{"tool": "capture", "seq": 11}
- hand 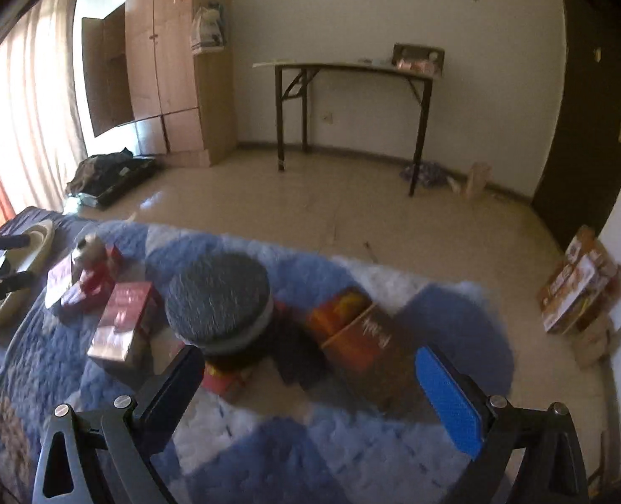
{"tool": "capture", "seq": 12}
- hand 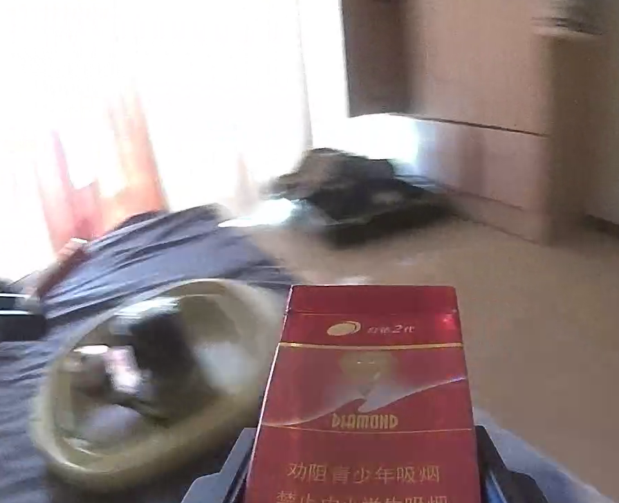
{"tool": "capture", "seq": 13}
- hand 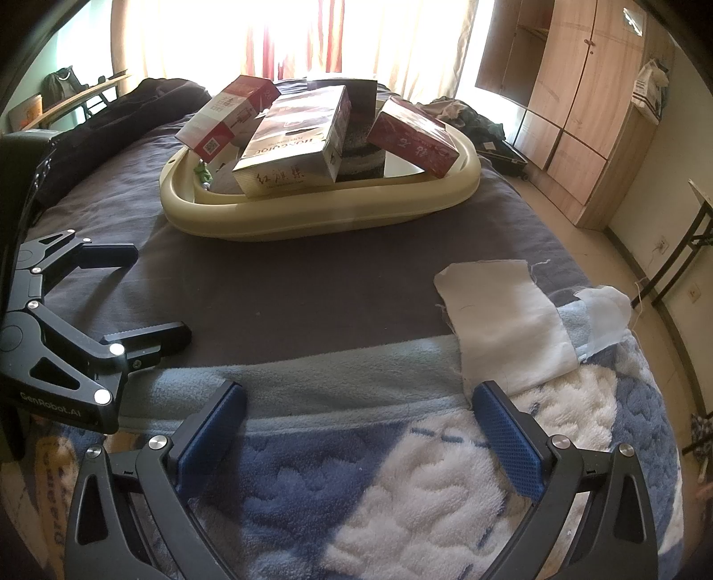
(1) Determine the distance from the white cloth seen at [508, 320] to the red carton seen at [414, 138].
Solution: Approximately 120 millimetres.
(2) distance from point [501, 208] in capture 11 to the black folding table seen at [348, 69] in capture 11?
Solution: 1212 millimetres
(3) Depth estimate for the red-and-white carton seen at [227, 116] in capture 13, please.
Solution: It's 167 millimetres away.
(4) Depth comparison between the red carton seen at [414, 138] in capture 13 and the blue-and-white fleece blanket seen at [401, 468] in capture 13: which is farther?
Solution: The red carton.
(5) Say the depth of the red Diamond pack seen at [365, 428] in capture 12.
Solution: It's about 94 millimetres away.
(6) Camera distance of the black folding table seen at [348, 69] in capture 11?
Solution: Depth: 1044 millimetres.
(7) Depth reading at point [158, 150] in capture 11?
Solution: Roughly 1555 millimetres from the viewpoint.
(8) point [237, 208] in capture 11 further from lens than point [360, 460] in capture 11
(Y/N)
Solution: Y
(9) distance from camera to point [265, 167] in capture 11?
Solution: That's 1515 millimetres.
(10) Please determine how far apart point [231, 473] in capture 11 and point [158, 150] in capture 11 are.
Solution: About 2003 millimetres.
